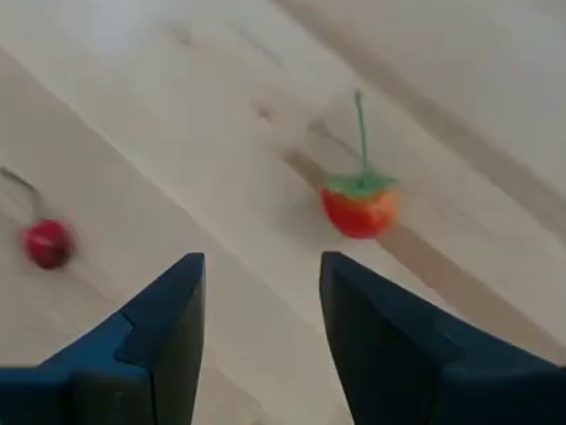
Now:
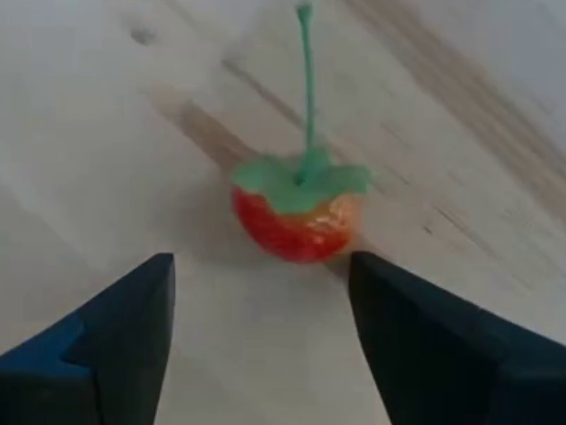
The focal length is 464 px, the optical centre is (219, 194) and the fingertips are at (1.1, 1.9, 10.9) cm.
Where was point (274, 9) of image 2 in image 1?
[340, 96]
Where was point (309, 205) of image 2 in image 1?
[367, 196]
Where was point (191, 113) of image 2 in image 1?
[296, 156]
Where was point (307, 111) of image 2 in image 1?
[362, 150]
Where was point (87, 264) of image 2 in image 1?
[225, 249]
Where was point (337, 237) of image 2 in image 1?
[384, 219]
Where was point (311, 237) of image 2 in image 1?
[368, 219]
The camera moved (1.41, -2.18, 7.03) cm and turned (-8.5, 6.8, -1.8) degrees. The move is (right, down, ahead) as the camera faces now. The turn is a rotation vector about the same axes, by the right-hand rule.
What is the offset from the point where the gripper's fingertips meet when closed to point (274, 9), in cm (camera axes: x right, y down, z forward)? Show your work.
In image 1: (340, 96)
Lens distortion: small
Corrected for the turn = (340, 96) rotated by (8.5, -6.8, 1.8) degrees = (291, 28)
Shift in y = 28 - 9 = 19 px
Pixels from centre = 28 - 194 = -166 px
Depth = (focal length * move down - pixels from centre * move ahead) / shift = (464 * (-2.18) - (-166) * 7.03) / 19 = (-1011.52 - (-1166.98)) / 19 = 155.46 / 19 = 8.2 cm
Right of the camera = (x - centre x) * depth / focal length = (274 - 219) * 8.2 / 464 = 1.0 cm
Down from the camera = (y - centre y) * depth / focal length = (9 - 194) * 8.2 / 464 = -3.3 cm
Offset = (right, down, depth) - fingertips = (1.0, -3.3, 8.2) - (1.1, 1.9, 10.9) = (-0.1, -5.2, -2.7) cm
Between the fingers? no
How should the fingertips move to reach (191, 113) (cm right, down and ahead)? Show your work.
In image 1: (296, 156)
Lens distortion: small
Corrected for the turn = (296, 156) rotated by (8.5, -6.8, 1.8) degrees = (244, 88)
Shift in x = 244 - 191 = 53 px
Pixels from centre = 244 - 219 = 25 px
Depth = (focal length * move right - pixels from centre * move ahead) / shift = (464 * 1.41 - 25 * 7.03) / 53 = (654.24 - 175.75) / 53 = 478.49 / 53 = 9.0 cm
Right of the camera = (x - centre x) * depth / focal length = (191 - 219) * 9.0 / 464 = -0.5 cm
Down from the camera = (y - centre y) * depth / focal length = (113 - 194) * 9.0 / 464 = -1.6 cm
Offset = (right, down, depth) - fingertips = (-0.5, -1.6, 9.0) - (1.1, 1.9, 10.9) = (-1.6, -3.5, -1.9) cm
Between the fingers? no
